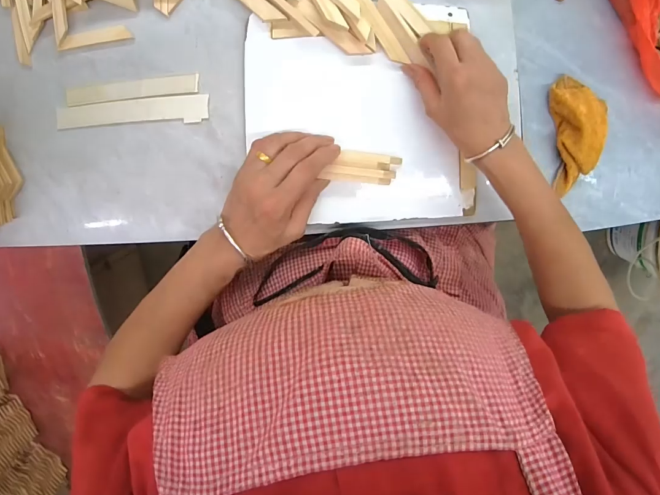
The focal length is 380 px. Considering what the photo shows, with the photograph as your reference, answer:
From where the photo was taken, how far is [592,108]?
1.049 ft

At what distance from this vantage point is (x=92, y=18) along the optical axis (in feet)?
0.98

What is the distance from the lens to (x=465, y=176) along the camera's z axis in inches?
14.42

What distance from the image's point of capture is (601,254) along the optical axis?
41.99 inches

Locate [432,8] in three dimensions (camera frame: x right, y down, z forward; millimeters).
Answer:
(102, -242, 318)

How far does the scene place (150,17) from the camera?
1.011ft

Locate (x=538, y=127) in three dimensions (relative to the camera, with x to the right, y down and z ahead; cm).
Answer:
(23.5, -13.2, 36.5)

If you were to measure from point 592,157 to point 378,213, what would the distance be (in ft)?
0.85

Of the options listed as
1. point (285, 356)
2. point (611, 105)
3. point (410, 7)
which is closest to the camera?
point (285, 356)

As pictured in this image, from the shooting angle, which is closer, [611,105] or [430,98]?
[430,98]

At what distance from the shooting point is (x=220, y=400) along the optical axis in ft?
0.66

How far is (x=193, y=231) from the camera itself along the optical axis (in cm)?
37.6

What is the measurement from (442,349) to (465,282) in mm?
195

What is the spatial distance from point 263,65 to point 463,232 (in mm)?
293

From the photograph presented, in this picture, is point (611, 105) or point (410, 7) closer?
point (410, 7)

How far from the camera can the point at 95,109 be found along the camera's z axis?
326 millimetres

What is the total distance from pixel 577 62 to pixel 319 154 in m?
0.34

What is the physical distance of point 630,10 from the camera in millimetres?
292

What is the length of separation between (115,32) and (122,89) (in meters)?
0.07

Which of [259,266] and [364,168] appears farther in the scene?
[259,266]

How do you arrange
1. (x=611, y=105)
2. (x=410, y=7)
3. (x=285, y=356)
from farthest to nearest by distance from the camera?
(x=611, y=105)
(x=410, y=7)
(x=285, y=356)

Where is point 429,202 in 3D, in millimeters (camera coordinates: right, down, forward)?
(102, -46, 375)

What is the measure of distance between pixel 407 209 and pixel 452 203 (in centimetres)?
4.9
